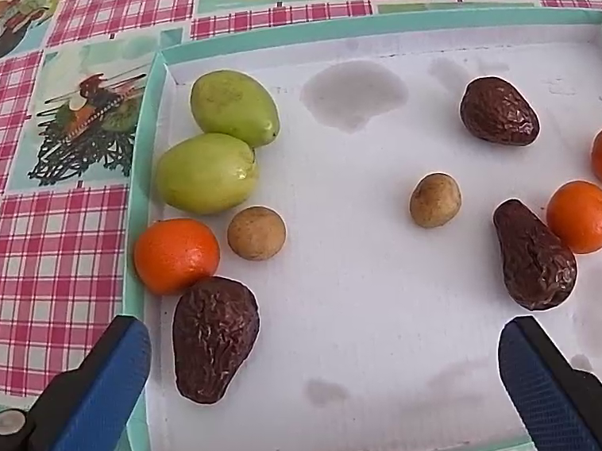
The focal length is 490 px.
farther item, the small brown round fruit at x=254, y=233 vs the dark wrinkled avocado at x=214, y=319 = The small brown round fruit
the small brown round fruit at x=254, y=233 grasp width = 2.7 cm
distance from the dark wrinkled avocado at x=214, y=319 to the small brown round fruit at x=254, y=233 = 4.6 cm
